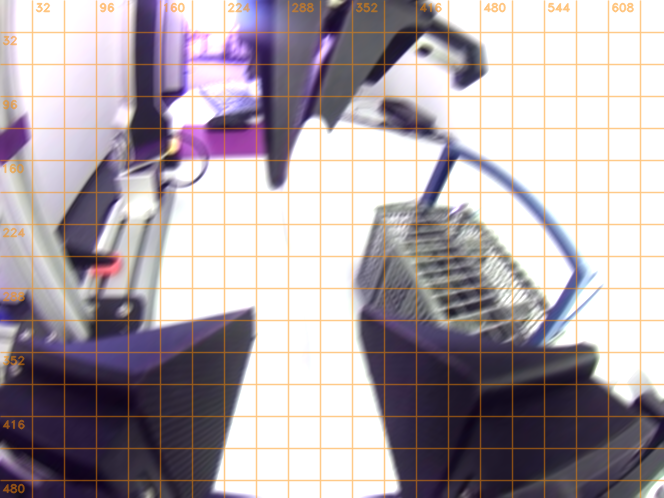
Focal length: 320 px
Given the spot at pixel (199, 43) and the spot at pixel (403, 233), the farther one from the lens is the spot at pixel (199, 43).
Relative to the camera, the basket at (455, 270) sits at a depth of 28.6 cm.
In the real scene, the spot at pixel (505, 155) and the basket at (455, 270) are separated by 74.5 cm, point to point.
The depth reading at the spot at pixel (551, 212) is 20.7 cm.
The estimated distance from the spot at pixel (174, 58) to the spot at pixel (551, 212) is 462.9 cm.
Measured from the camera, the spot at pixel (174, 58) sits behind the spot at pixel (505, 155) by 249.0 cm.
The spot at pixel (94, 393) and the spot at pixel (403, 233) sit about 30.6 cm from each other.
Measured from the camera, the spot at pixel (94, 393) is 4.4 cm away.
